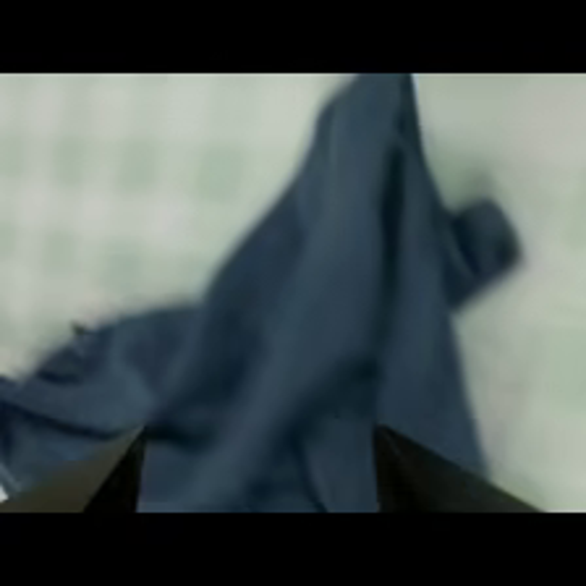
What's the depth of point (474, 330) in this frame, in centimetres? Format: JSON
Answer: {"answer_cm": 30.4}
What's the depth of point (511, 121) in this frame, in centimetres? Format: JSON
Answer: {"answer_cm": 28.1}
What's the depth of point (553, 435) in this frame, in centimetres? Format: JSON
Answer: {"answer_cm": 29.2}
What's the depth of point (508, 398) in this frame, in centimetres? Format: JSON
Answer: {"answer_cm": 30.1}
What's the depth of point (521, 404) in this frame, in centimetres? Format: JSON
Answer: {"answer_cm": 29.7}
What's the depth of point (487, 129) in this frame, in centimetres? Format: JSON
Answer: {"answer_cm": 28.8}
